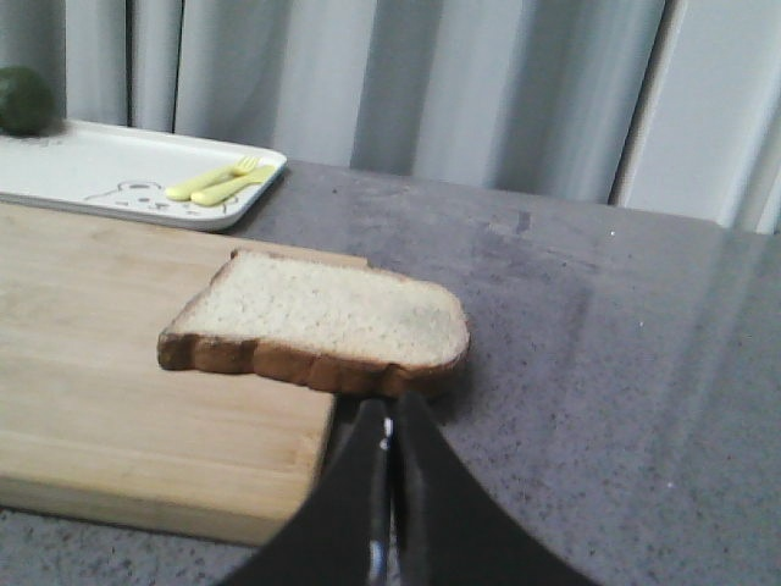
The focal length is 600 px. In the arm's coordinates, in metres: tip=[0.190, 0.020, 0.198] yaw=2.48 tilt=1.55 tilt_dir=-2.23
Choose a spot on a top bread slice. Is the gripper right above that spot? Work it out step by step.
Top bread slice: pixel (332, 329)
Spot straight below the gripper: below the picture
Offset right in the picture: about -0.025 m
Offset up in the picture: about 0.162 m
Picture right, in the arm's axes = (cos(yaw), sin(yaw)) = (cos(2.48), sin(2.48)) = (-0.789, 0.614)
Picture up, in the arm's axes = (-sin(yaw), cos(yaw)) = (-0.614, -0.789)
Move = offset right * picture right + offset up * picture up = -0.025 * (-0.789, 0.614) + 0.162 * (-0.614, -0.789) = (-0.080, -0.143) m
Goal = tip + move = (0.190, 0.020) + (-0.080, -0.143) = (0.110, -0.123) m
Length of the move = sqrt((-0.080)^2 + (-0.143)^2) = 0.164 m
Lined up (within 0.02 m)? 0.164 >= 0.02, so no
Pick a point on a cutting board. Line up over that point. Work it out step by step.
Cutting board: pixel (112, 438)
Spot straight below the gripper: below the picture
Offset right in the picture: about -0.098 m
Offset up in the picture: about 0.087 m
Picture right, in the arm's axes = (cos(yaw), sin(yaw)) = (cos(2.48), sin(2.48)) = (-0.789, 0.614)
Picture up, in the arm's axes = (-sin(yaw), cos(yaw)) = (-0.614, -0.789)
Move = offset right * picture right + offset up * picture up = -0.098 * (-0.789, 0.614) + 0.087 * (-0.614, -0.789) = (0.024, -0.129) m
Goal = tip + move = (0.190, 0.020) + (0.024, -0.129) = (0.214, -0.109) m
Length of the move = sqrt(0.024^2 + (-0.129)^2) = 0.131 m
Already lined up (within 0.02 m)? 0.131 >= 0.02, so no
